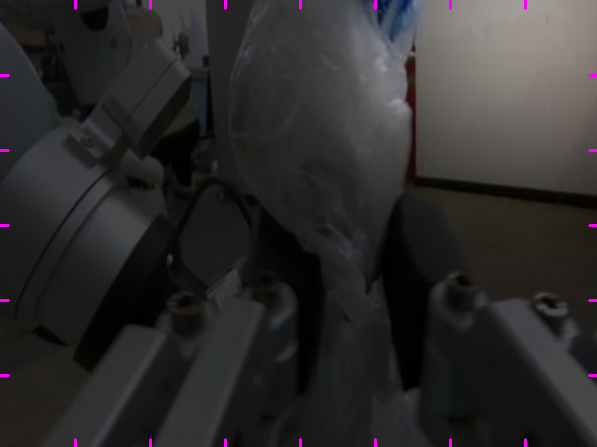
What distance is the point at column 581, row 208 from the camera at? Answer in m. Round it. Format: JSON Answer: {"result_m": 1.8}
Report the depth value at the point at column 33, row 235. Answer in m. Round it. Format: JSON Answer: {"result_m": 0.2}
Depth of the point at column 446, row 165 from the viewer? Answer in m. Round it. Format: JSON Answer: {"result_m": 2.2}
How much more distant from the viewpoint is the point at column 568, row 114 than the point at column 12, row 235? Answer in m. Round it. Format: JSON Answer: {"result_m": 1.6}
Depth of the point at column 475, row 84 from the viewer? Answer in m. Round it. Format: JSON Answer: {"result_m": 2.1}
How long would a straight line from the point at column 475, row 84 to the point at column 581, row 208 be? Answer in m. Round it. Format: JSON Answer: {"result_m": 0.7}
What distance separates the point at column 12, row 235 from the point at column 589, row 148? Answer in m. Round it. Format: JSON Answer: {"result_m": 2.1}
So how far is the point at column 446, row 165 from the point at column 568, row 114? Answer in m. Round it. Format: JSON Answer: {"result_m": 0.6}
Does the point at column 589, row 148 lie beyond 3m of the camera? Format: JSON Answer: {"result": false}
